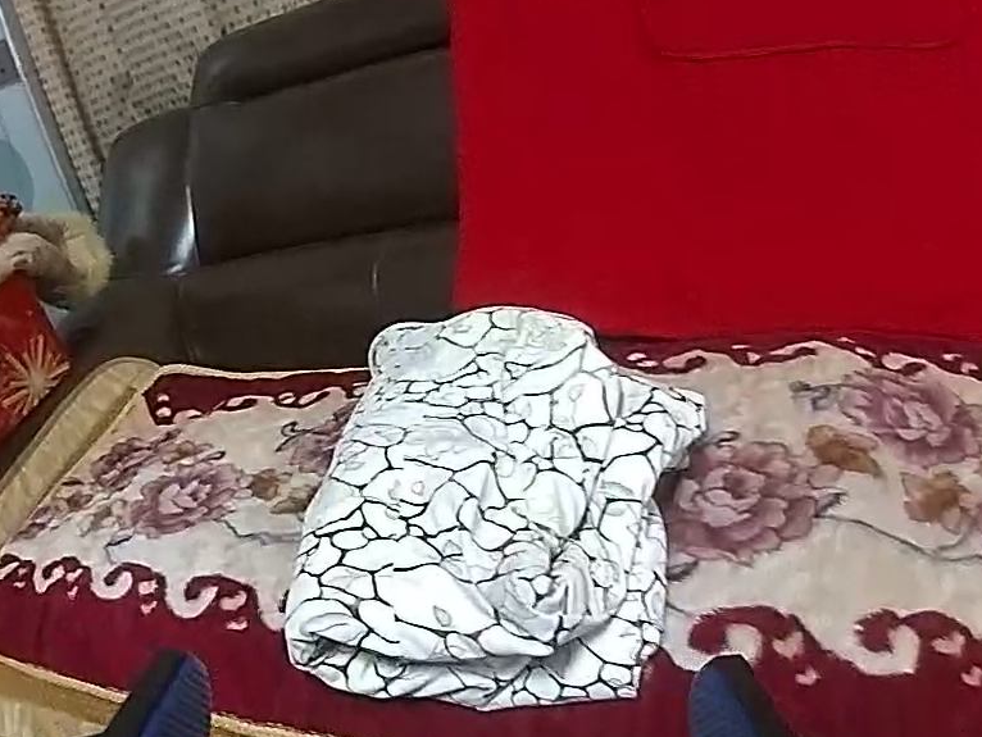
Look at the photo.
For the garment near (486, 540), the width is 24.3 centimetres.
Between the red blanket near (877, 100) and the red box, the lens is nearest to the red blanket.
